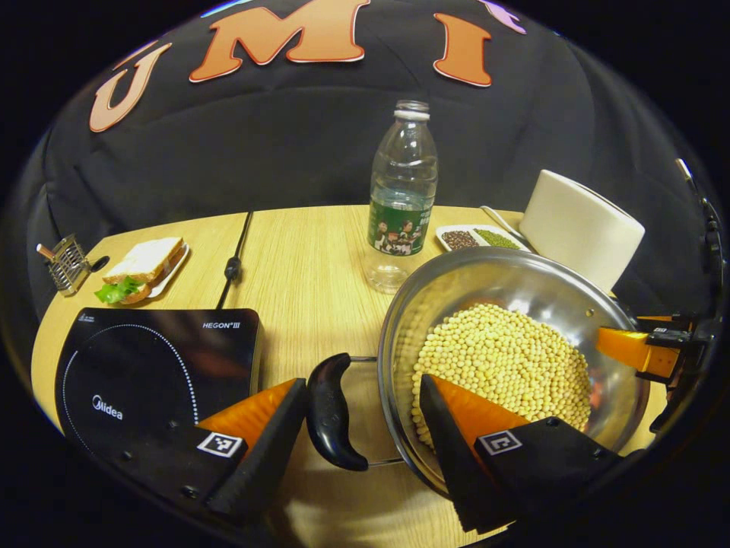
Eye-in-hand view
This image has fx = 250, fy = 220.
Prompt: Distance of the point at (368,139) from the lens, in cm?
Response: ~39.6 cm

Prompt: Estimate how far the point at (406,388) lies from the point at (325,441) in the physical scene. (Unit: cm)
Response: ~9.0 cm

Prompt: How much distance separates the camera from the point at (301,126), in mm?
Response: ~368 mm

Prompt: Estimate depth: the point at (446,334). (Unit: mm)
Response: ~210 mm

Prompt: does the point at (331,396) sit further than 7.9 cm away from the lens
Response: yes

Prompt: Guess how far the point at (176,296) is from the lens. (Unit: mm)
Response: ~248 mm

